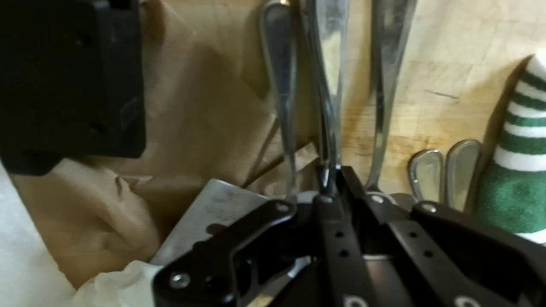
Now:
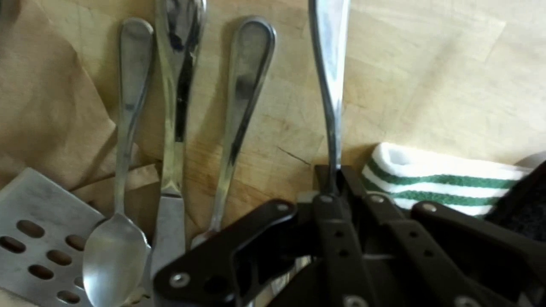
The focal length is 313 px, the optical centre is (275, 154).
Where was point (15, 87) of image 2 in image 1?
[171, 108]
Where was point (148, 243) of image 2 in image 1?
hidden
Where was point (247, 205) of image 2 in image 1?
[397, 155]
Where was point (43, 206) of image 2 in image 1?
[227, 208]
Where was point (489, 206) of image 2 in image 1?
out of view
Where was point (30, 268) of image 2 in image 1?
hidden
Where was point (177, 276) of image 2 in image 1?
on the gripper
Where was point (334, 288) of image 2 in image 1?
on the gripper
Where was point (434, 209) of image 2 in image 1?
on the gripper
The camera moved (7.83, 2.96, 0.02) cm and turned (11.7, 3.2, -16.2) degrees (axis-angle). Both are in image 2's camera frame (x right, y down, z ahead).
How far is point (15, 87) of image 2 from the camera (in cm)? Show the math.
Match in image 1: (171, 108)
Lens distortion: small
Without the rotation = (171, 108) rotated by (-11.7, -3.2, 16.2) degrees = (162, 142)
Disparity in x = 162 - 15 = 147 px
Pixels from centre = 162 - 275 = -113 px
Depth = (focal length * move right - pixels from centre * move ahead) / disparity = (313 * 7.83 - (-113) * 0.02) / 147 = (2450.79 - (-2.26)) / 147 = 2453.05 / 147 = 16.7 cm
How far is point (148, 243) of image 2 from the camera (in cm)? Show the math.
Match in image 1: hidden, so can't triangulate
Depth by eye: about 20.5 cm
